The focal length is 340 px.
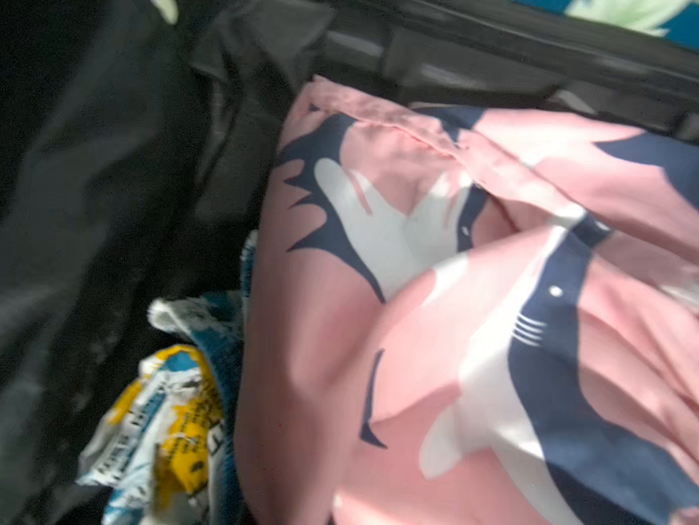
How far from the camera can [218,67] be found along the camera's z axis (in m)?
0.162

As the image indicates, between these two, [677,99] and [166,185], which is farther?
[677,99]

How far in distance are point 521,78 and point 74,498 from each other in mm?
230

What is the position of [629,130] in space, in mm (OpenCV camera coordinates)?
(133, -60, 191)

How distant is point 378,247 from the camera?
5.22 inches

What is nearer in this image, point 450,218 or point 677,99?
point 450,218

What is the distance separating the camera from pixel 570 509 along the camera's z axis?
0.073 metres

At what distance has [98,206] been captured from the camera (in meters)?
0.118

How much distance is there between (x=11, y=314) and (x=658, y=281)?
25.1 centimetres

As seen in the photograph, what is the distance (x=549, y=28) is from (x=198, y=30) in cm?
16.8

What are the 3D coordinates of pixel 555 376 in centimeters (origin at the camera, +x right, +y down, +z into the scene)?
(7.3, 3.8, 13.8)

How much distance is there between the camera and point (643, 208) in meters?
0.185

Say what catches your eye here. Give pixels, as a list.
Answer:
- pink garment [479, 318]

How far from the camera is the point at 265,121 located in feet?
0.635

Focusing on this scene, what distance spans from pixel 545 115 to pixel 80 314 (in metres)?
0.230

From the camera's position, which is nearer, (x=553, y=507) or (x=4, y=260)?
(x=553, y=507)

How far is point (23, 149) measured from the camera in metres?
0.097

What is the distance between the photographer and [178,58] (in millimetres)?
143
